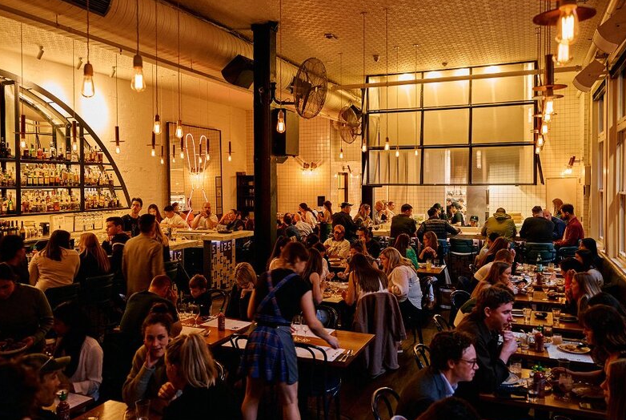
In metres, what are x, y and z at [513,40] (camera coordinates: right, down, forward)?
(3.40, -2.87, 9.18)

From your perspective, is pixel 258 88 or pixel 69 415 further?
pixel 258 88

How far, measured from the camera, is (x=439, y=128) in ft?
37.9

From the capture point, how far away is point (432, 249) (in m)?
8.87

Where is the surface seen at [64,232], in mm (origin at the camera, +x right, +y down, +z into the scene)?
(-2746, 252, 5908)

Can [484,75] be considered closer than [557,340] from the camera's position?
No

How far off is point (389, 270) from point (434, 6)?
11.9ft

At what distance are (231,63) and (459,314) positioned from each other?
5.11 m

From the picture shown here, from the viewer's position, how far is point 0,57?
929cm

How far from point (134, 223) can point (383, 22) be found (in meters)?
5.85

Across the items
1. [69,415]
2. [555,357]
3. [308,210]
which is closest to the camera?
[69,415]

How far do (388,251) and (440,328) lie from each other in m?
2.21

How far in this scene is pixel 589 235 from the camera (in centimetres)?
1156

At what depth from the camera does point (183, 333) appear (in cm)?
463

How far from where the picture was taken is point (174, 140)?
13625mm

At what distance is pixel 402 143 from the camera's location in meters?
11.9

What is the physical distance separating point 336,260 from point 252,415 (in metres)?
4.99

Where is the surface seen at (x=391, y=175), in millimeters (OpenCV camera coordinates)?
(1753, -776, 12028)

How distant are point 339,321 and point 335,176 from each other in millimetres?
10041

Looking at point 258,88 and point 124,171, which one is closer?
point 258,88

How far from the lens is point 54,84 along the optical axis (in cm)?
1043

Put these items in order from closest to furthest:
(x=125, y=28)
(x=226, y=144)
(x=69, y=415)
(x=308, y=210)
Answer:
(x=69, y=415), (x=125, y=28), (x=308, y=210), (x=226, y=144)

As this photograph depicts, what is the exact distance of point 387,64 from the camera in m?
10.9
